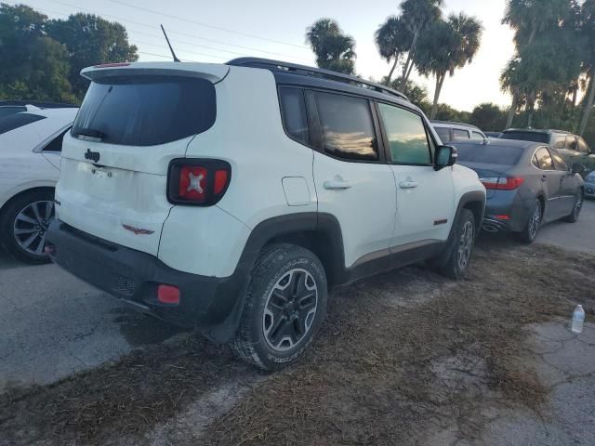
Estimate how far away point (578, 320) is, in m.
3.826
